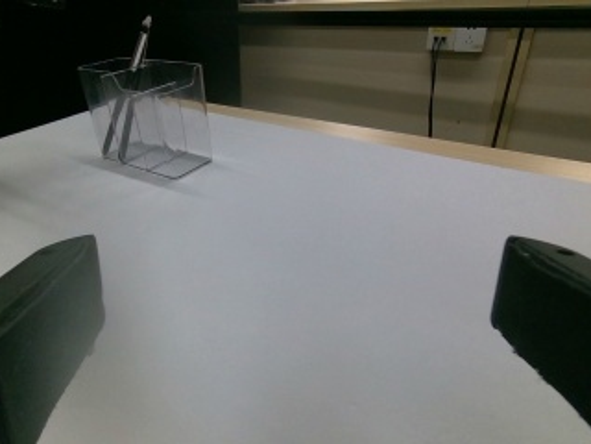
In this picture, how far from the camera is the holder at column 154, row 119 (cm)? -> Roughly 36.4 cm
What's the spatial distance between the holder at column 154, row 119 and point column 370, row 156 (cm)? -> Roughly 22.1 cm
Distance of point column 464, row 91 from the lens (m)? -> Roughly 1.398 m
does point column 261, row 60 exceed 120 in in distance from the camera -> No
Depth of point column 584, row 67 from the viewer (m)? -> Roughly 1.226 m
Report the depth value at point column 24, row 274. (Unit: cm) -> Roughly 6.6 cm
